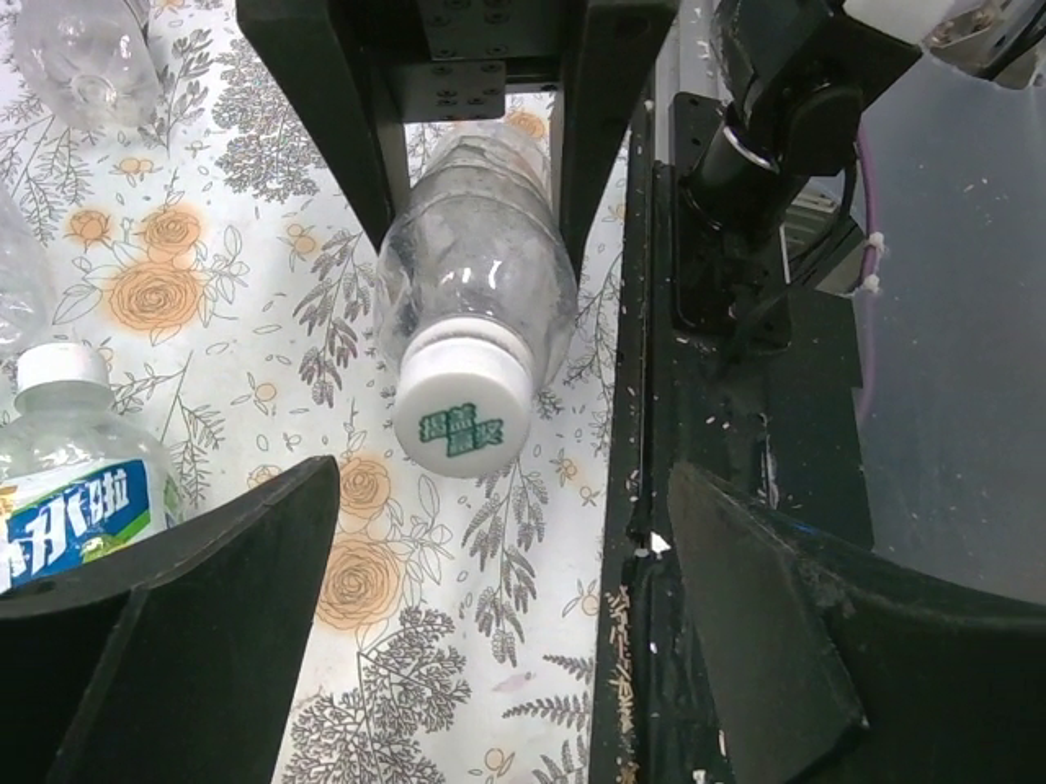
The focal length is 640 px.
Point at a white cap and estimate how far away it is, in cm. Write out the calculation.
Location: (466, 379)
Edge pixels: (455, 475), (473, 318)
Size in pixels = √((473 − 455)² + (475 − 318)²) = 158 px
Physical size ≈ 3.4 cm
Depth = focal length × physical size / size in pixels = 640 × 3.4 / 158 = 13.8 cm
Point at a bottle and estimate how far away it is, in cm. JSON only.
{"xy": [478, 286], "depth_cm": 15.6}
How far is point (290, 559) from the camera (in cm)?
11.6
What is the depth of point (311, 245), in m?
0.341
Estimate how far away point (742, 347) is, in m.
0.355
